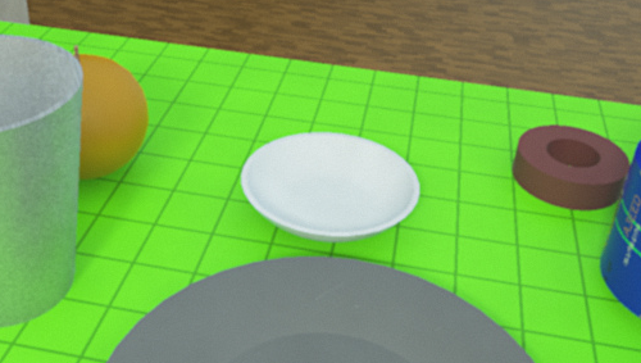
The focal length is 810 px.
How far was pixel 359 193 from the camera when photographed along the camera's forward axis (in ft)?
1.548

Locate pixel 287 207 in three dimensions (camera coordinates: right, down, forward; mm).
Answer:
(-19, 14, 456)

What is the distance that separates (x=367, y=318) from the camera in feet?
1.257

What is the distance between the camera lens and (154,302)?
0.393m

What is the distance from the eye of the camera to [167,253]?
0.423 m

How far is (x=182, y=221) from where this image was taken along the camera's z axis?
445 mm

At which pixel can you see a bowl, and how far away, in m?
(330, 186), 0.475 m

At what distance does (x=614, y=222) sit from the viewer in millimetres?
412

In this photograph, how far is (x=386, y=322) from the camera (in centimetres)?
38.1

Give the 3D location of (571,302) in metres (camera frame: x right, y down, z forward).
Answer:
(0.126, 0.060, 0.415)

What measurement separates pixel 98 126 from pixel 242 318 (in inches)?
5.40

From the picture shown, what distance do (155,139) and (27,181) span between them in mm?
188

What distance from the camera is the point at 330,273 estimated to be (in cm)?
39.9
